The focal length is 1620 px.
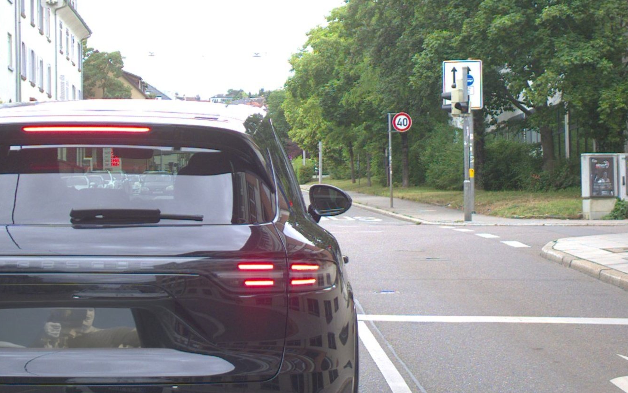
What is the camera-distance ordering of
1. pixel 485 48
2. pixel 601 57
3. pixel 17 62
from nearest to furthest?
pixel 601 57, pixel 485 48, pixel 17 62

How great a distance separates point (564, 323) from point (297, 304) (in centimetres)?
890

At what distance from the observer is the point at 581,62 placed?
4009 centimetres

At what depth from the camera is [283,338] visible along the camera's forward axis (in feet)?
17.6

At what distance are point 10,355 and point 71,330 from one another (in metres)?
0.23

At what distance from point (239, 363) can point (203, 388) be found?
0.14m

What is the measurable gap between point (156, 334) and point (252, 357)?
32cm

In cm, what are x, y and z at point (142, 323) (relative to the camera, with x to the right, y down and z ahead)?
(-56, 41, 529)

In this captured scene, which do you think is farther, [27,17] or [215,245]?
[27,17]

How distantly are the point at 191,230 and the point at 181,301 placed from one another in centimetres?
26

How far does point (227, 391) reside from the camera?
5478 millimetres

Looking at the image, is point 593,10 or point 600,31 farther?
point 600,31

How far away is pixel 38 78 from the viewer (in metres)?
79.2

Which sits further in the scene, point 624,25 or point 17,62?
point 17,62

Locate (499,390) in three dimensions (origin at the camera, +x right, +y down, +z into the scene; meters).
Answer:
(1.15, 1.20, 10.12)

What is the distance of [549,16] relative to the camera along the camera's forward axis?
4229 centimetres

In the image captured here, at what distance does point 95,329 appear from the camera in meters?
5.28

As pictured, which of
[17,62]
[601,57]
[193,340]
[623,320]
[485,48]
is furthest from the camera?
[17,62]

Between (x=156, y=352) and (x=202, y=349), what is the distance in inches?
7.2

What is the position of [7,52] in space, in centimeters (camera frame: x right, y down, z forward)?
(-1318, -615, 6911)

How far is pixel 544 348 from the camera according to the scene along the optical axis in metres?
12.2

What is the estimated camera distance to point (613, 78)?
4152 centimetres

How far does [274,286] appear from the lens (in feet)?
17.6
